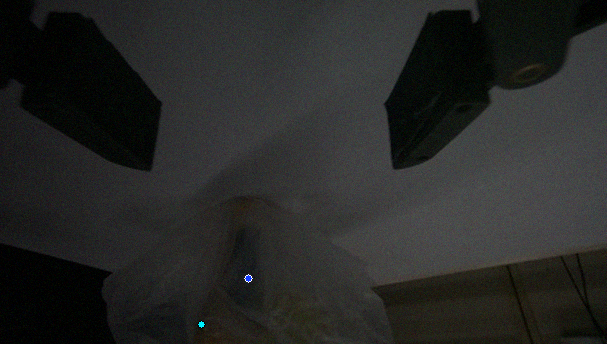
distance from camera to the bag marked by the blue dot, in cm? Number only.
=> 23.0
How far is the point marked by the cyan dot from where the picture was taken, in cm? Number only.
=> 24.6
